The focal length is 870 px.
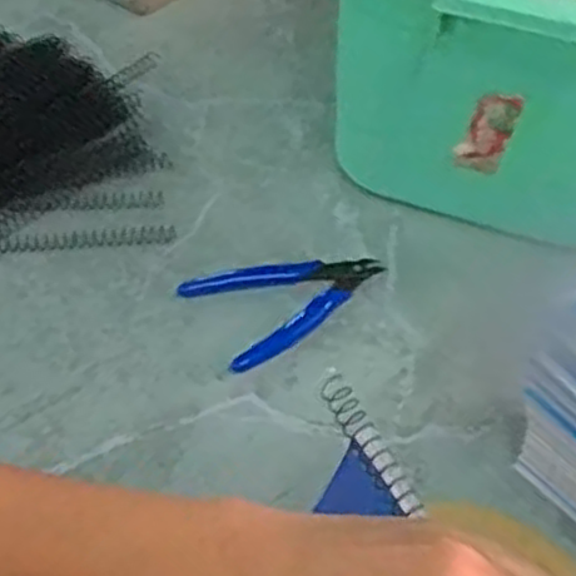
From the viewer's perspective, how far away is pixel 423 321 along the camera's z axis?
1.791 feet

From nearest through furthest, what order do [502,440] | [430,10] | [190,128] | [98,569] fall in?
[98,569], [430,10], [502,440], [190,128]

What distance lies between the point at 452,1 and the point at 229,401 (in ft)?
0.82

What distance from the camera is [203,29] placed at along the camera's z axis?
0.73m

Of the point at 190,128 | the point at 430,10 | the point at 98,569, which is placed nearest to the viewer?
the point at 98,569

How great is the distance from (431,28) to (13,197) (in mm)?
312

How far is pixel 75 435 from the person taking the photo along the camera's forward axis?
498mm

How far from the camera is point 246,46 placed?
2.324ft

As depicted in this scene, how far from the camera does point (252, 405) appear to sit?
0.51m

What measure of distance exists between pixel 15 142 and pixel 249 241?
19.4cm

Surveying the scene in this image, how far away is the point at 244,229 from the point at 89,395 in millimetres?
155

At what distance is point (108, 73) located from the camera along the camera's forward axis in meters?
0.66

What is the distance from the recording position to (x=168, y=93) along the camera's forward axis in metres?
0.66

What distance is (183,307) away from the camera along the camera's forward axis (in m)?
0.55

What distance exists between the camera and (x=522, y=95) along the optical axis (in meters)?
0.49

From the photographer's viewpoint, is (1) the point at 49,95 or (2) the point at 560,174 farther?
(1) the point at 49,95

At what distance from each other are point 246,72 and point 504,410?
13.13 inches

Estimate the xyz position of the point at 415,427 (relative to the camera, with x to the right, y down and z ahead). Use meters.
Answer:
(0.071, 0.079, 0.502)

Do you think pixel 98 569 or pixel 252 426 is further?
pixel 252 426

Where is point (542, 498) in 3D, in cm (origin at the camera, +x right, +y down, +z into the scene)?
(13.5, 11.3, 48.4)

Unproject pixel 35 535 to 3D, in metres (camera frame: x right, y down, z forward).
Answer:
(-0.088, 0.086, 0.297)

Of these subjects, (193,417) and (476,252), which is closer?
(193,417)

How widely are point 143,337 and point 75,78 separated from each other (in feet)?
0.78
